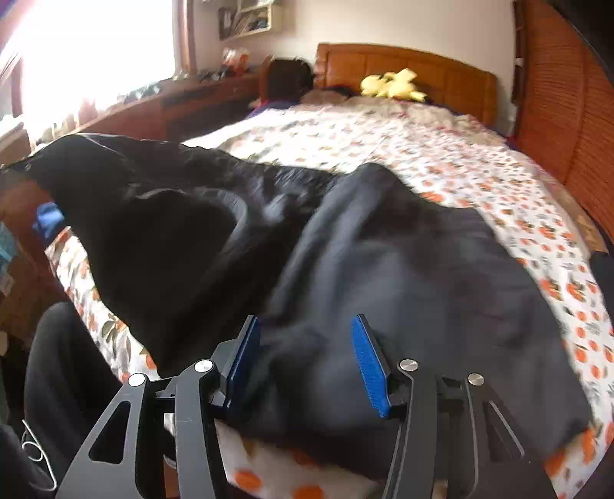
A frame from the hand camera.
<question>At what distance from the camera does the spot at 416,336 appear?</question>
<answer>5.3 inches</answer>
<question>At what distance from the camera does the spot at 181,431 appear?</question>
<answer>1.7 inches</answer>
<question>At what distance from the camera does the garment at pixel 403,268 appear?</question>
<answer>6.9 inches</answer>
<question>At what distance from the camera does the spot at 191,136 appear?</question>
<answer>49.3 inches</answer>
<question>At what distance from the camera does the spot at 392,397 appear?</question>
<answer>2.5 inches</answer>
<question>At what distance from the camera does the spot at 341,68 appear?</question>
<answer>55.9 inches</answer>
